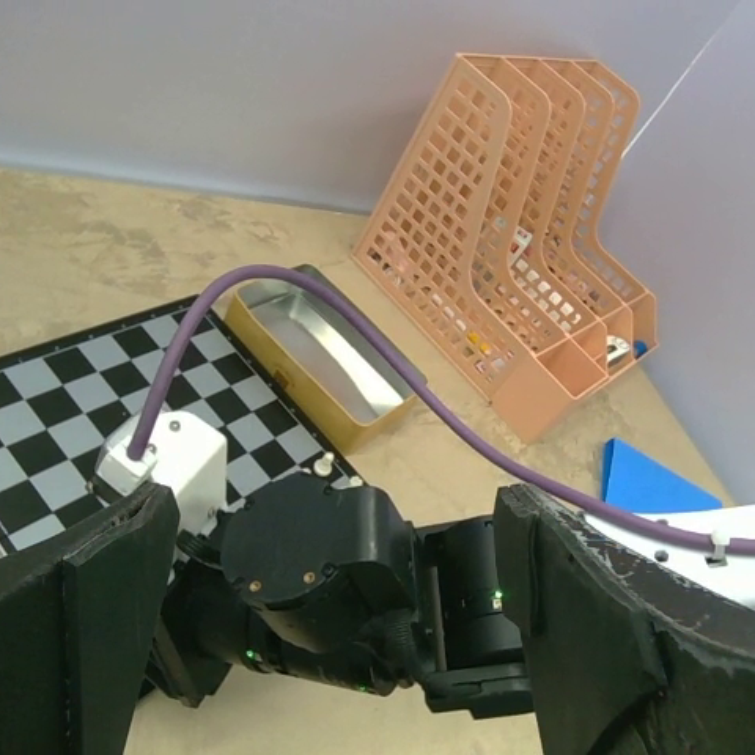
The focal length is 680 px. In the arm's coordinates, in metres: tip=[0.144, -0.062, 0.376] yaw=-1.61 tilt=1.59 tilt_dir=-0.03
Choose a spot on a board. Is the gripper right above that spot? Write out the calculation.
Board: at (14, 416)
Where the gripper would land: below the picture
Offset right in the picture ≈ -0.141 m
Offset up in the picture ≈ 0.251 m
Picture right, in the arm's axes = (cos(yaw), sin(yaw)) = (cos(-1.61), sin(-1.61)) = (-0.039, -0.999)
Picture up, in the arm's axes = (-sin(yaw), cos(yaw)) = (0.999, -0.039)
Move = offset right × picture right + offset up × picture up = -0.141 × (-0.039, -0.999) + 0.251 × (0.999, -0.039) = (0.256, 0.131) m
New position = tip + move = (0.144, -0.062) + (0.256, 0.131) = (0.400, 0.069) m
Length of the move = √(0.256² + 0.131²) = 0.288 m
Lined up (within 0.02 m)? 0.288 ≥ 0.02, so no
